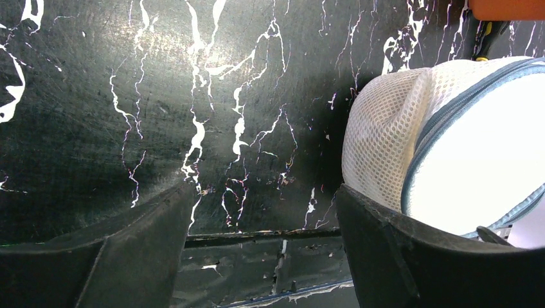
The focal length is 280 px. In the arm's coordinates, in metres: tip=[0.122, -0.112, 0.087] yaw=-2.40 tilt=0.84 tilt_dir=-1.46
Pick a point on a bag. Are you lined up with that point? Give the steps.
Bag: pixel (443, 149)
Going straight down, the gripper lands at: (209, 160)
Offset right in the image ≈ 0.138 m
Offset up in the image ≈ 0.012 m
Image right, in the arm's axes = (cos(yaw), sin(yaw)) = (cos(-2.40), sin(-2.40)) = (-0.737, -0.675)
Image up, in the arm's axes = (-sin(yaw), cos(yaw)) = (0.675, -0.737)
Move = offset right × image right + offset up × image up = 0.138 × (-0.737, -0.675) + 0.012 × (0.675, -0.737) = (-0.094, -0.102) m
Target = tip + move = (0.122, -0.112) + (-0.094, -0.102) = (0.028, -0.214) m
Distance to move = √((-0.094)² + (-0.102)²) = 0.139 m
Lined up (within 0.02 m)? 0.139 ≥ 0.02, so no
